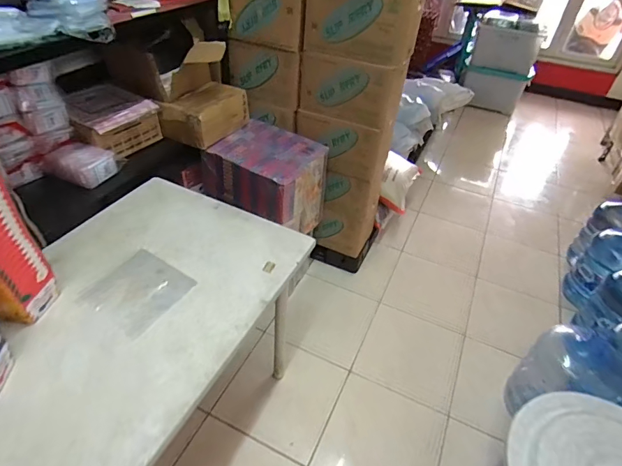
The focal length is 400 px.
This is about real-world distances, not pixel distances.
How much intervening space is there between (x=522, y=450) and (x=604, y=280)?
3.834 feet

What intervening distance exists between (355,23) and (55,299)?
50.53 inches

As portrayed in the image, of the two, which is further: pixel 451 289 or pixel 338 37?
pixel 451 289

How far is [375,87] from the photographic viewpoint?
4.907ft

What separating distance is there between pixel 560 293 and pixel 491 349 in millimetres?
633

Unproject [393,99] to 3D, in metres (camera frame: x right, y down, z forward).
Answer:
(0.335, -0.544, 1.609)

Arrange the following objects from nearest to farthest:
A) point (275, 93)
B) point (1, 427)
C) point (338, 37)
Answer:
point (1, 427) < point (338, 37) < point (275, 93)

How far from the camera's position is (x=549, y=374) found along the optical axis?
4.481 feet

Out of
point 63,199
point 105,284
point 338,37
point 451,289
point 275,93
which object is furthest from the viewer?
point 451,289

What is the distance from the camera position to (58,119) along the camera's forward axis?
129.7 cm

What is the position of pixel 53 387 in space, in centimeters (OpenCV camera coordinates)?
(-50.2, 30.1, 77.0)

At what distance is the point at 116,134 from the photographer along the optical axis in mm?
1376

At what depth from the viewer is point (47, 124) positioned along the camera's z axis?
1.27 metres

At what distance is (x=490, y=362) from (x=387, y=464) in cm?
62.2

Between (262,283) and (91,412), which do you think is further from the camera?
(262,283)

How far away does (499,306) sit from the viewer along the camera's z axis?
6.319 feet

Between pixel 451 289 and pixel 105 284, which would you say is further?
pixel 451 289

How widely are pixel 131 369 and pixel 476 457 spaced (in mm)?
1261

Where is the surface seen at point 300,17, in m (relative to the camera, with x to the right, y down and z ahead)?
(-0.040, -0.811, 1.487)

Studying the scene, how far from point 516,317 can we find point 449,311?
293mm

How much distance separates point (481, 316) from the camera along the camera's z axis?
6.179 feet

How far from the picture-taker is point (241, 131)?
1.67 metres

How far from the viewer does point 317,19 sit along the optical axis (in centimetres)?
147.0
